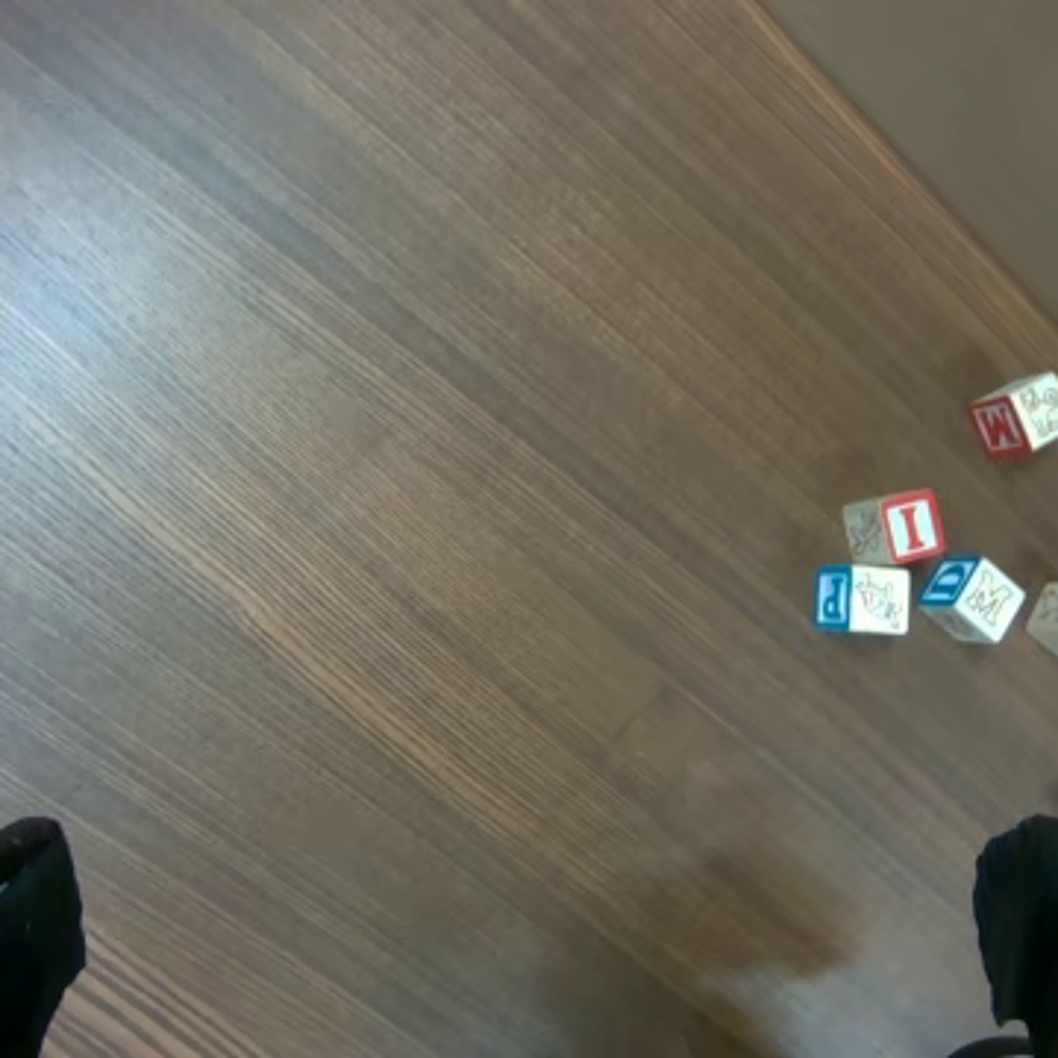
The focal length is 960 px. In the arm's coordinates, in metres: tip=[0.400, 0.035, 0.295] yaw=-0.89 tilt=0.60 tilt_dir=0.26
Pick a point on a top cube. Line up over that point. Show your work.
Top cube: pixel (1024, 421)
Where the gripper would land: (338, 673)
Gap right in the image ≈ 0.318 m
Gap up in the image ≈ 0.121 m
Image right, in the arm's axes = (cos(yaw), sin(yaw)) = (cos(-0.89), sin(-0.89)) = (0.629, -0.777)
Image up, in the arm's axes = (-sin(yaw), cos(yaw)) = (0.777, 0.629)
Move = gap right × image right + gap up × image up = 0.318 × (0.629, -0.777) + 0.121 × (0.777, 0.629) = (0.294, -0.171) m
Goal = tip + move = (0.400, 0.035) + (0.294, -0.171) = (0.694, -0.136) m
Length of the move = √(0.294² + (-0.171)²) = 0.340 m
Lined up already (within 0.02 m)? 0.340 ≥ 0.02, so no
